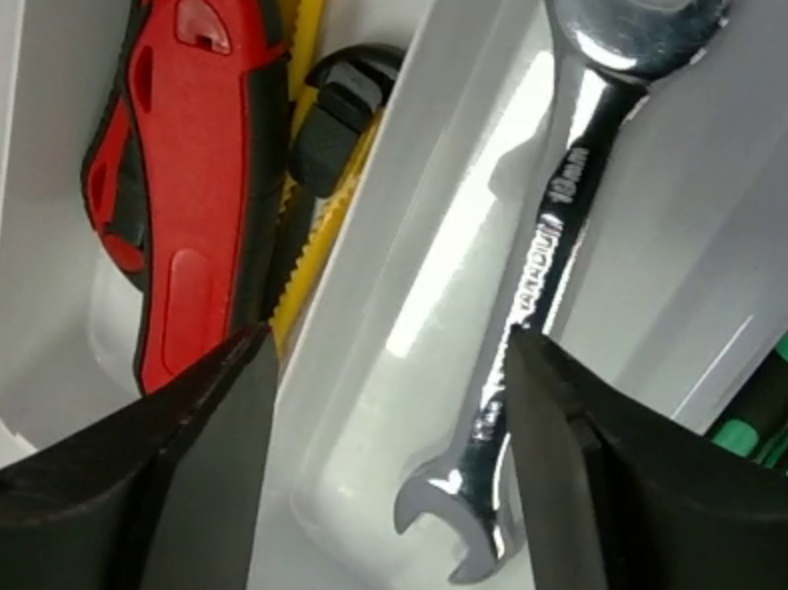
If the photo were rotated 90 degrees clockwise, which would be further left: the vanadium-stamped wrench at [619, 43] or the black-and-green screwdriver at [757, 417]? The black-and-green screwdriver
Pulling the vanadium-stamped wrench at [619, 43] to centre it in the picture: is the trailing edge its right or left side? Right
From the camera's point of view, which way should the gripper move to get away from the vanadium-stamped wrench at [619, 43], right or left? Left
